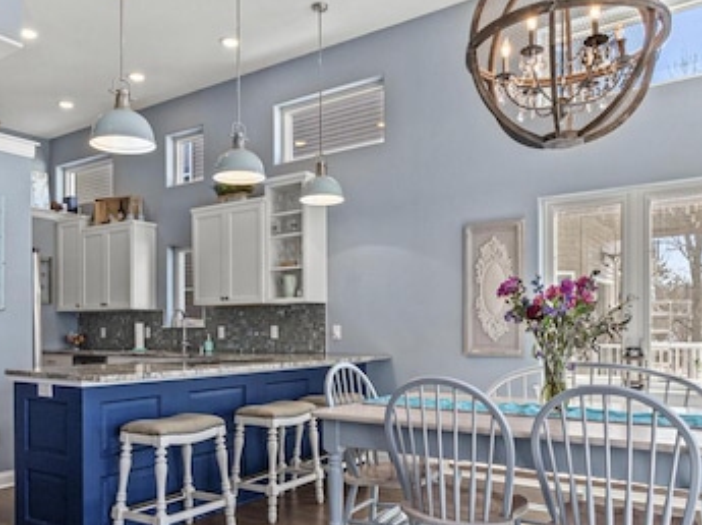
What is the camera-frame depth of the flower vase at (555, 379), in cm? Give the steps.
Opposite edges: (548, 357), (549, 400)
Real size across the view ≈ 18.0 cm
Size in the image = √((549 − 548)² + (400 − 357)²) = 43 px
Focal length ≈ 640 px
Distance = focal length × real size / size in the image = 640 × 18.0 / 43 = 267.9 cm
